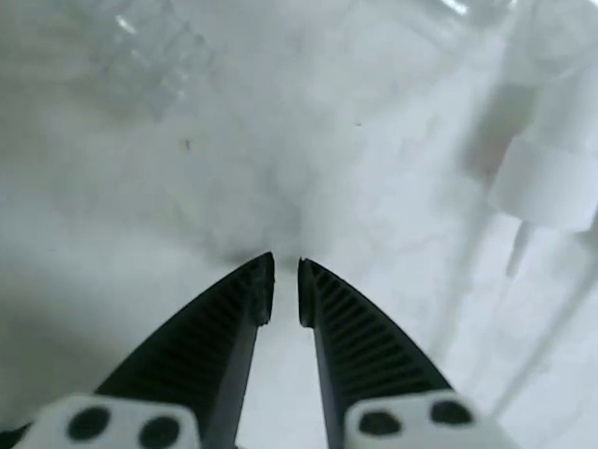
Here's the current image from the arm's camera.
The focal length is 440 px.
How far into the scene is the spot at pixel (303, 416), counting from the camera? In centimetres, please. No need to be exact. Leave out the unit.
16
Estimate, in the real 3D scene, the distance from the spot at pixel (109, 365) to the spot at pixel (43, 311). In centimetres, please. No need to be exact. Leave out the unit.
3
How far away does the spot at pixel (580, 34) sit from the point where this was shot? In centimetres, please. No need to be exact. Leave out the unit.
11
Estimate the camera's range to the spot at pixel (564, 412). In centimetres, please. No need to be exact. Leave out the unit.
15
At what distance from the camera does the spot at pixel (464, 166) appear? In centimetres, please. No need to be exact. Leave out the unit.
12
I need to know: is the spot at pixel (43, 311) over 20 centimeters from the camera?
no
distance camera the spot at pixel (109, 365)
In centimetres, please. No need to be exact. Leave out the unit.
15
